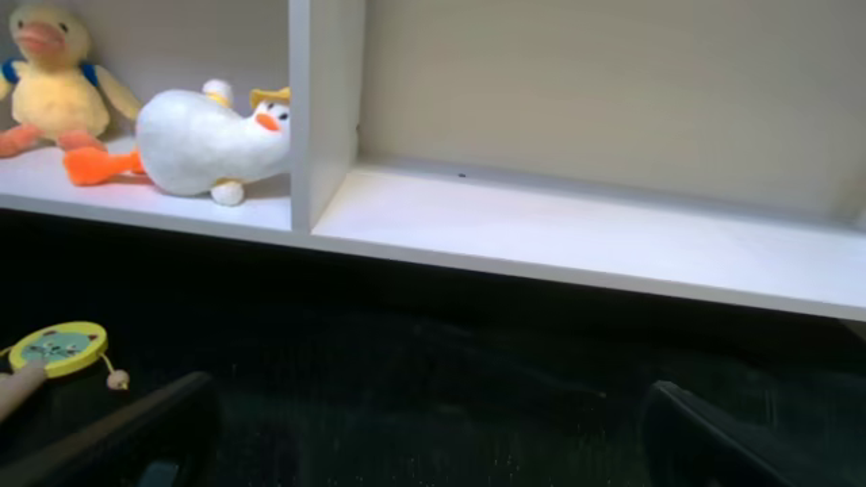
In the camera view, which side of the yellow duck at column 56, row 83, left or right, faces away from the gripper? left
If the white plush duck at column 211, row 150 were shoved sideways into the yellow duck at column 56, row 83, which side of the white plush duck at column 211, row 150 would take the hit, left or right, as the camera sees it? left
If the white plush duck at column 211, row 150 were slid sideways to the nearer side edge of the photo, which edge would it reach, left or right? left
